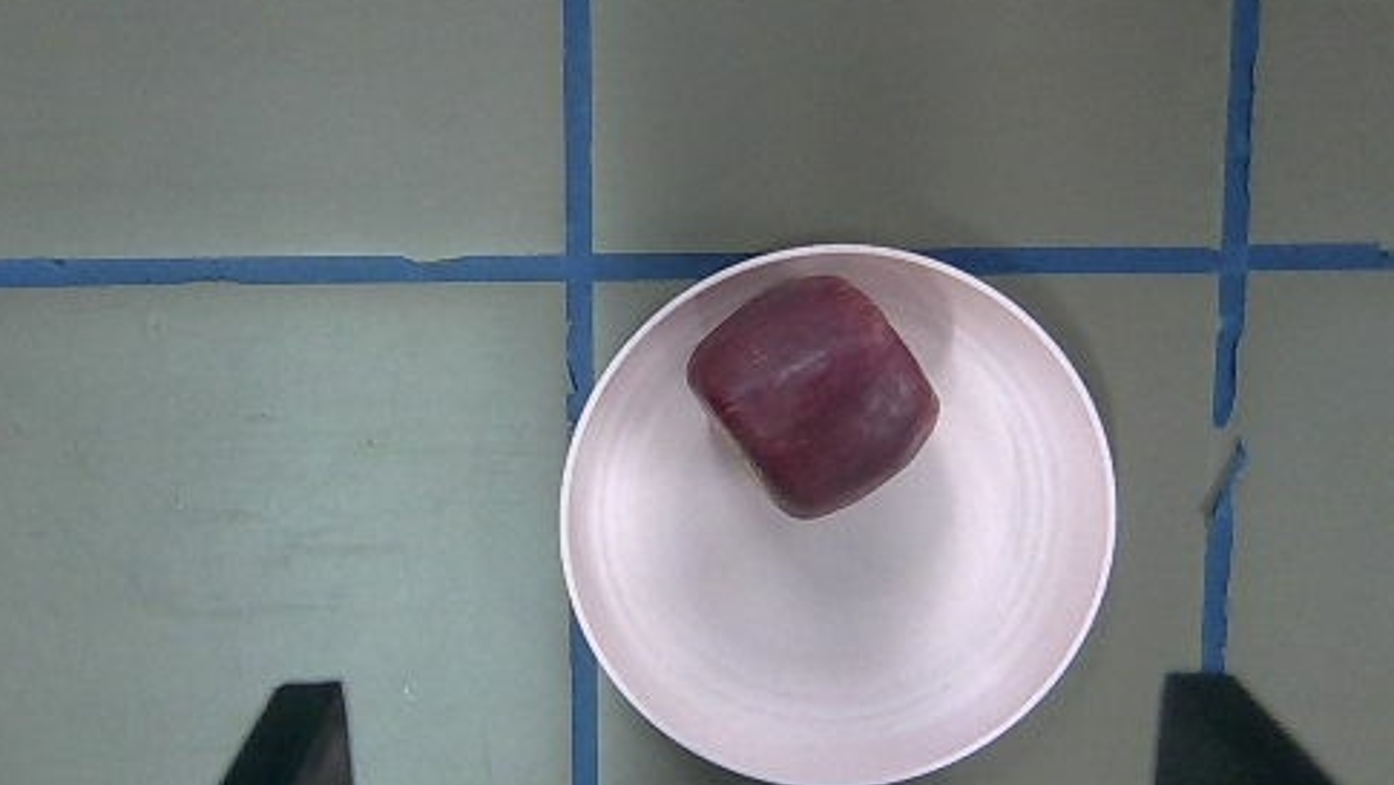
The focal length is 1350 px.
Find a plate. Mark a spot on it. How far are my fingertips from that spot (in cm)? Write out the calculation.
Where the fingertips would meet: at (749, 715), depth ≈ 15.9 cm
Plate: at (863, 645), depth ≈ 50.5 cm
Ahead = object depth − fingertip depth = 50.5 − 15.9 = 34.6 cm
Right of the fingertips ≈ 6.8 cm
Down from the fingertips ≈ 5.8 cm
Distance = √(ahead² + right² + down²) = √(34.6² + 6.8² + 5.8²) = 35.7 cm
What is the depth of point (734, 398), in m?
0.425
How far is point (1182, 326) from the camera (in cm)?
49.3
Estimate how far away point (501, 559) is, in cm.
50.3
